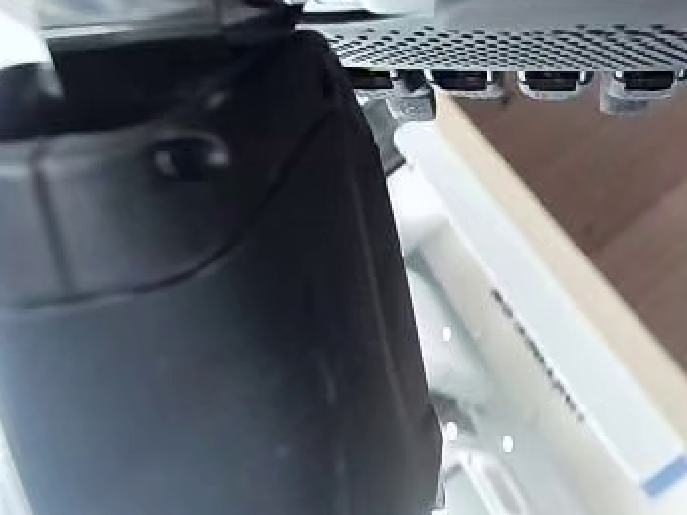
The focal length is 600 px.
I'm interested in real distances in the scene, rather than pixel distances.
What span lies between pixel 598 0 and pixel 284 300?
43 mm

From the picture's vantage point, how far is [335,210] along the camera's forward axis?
0.065 m

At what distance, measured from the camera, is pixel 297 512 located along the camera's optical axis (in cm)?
6.3

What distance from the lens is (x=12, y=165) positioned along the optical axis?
5.1cm

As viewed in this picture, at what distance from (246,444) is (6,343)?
0.072 feet

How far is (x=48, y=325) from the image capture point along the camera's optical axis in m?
0.058

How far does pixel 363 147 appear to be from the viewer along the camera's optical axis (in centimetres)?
6.9

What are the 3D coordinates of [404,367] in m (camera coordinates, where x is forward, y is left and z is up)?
(0.078, -0.008, -0.014)

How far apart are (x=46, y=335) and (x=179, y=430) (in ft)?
0.045

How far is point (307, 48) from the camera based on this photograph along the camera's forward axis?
0.063 m

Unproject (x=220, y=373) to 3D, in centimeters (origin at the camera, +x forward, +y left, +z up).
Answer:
(5.7, 1.0, -1.0)

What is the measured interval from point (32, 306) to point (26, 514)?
0.075ft

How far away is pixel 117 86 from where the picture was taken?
5.2cm

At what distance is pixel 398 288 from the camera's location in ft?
0.259

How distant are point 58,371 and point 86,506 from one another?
0.014 m

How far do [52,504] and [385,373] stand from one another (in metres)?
0.034

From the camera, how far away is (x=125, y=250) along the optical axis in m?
0.053

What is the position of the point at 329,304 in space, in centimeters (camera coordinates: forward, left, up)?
(6.3, 0.1, -0.5)
